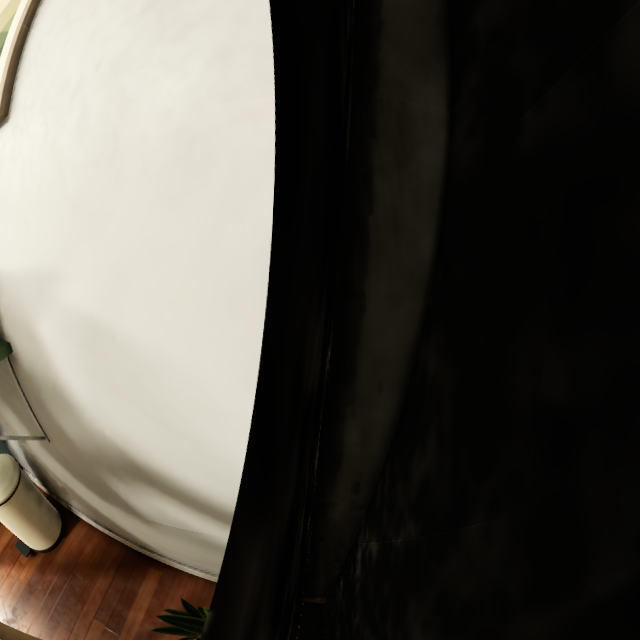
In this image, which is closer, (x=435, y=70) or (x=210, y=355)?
(x=435, y=70)

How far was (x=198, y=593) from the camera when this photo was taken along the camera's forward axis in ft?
1.908

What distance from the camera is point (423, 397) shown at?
0.190m

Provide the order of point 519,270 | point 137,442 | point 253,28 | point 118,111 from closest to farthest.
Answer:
point 519,270, point 253,28, point 118,111, point 137,442

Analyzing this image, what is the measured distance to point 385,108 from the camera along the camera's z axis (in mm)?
154

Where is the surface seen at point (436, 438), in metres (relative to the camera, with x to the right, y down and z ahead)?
(0.069, 0.070, 0.150)

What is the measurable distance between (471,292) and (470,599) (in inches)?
5.58

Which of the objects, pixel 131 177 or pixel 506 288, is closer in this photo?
pixel 506 288

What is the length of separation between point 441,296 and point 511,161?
10.3cm

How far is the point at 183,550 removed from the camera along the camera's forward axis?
21.15 inches

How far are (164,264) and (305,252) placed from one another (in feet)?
0.746

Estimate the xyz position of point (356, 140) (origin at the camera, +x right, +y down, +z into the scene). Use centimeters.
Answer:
(2.5, -12.1, 16.6)

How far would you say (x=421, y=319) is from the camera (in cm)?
21.2

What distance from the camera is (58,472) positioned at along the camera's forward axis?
514mm

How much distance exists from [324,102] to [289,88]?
2.4cm

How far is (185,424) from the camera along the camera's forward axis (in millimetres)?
293

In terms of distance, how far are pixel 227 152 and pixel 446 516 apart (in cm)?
26.5

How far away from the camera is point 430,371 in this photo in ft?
0.600

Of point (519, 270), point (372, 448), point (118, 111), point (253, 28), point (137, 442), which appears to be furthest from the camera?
point (137, 442)

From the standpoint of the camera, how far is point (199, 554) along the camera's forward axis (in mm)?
525

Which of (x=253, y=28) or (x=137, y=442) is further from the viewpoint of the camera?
(x=137, y=442)

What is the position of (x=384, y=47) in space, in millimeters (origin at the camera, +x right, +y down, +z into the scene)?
(46, -192, 133)

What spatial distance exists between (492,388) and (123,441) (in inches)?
18.40
